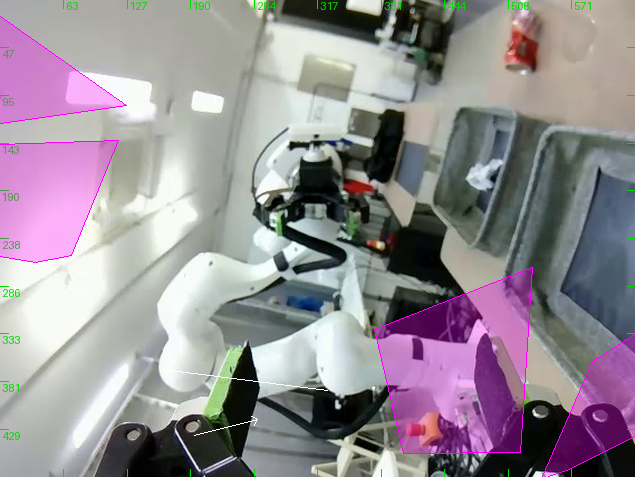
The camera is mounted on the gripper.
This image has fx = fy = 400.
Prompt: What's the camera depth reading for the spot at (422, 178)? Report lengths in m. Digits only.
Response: 1.72

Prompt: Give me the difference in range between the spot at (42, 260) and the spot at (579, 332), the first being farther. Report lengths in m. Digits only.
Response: 1.50

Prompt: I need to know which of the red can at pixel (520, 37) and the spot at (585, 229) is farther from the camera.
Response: red can at pixel (520, 37)

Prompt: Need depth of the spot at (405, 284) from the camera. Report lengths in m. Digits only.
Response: 2.90

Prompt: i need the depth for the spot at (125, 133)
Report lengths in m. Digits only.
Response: 2.59

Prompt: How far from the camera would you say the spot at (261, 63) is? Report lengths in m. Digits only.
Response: 5.13

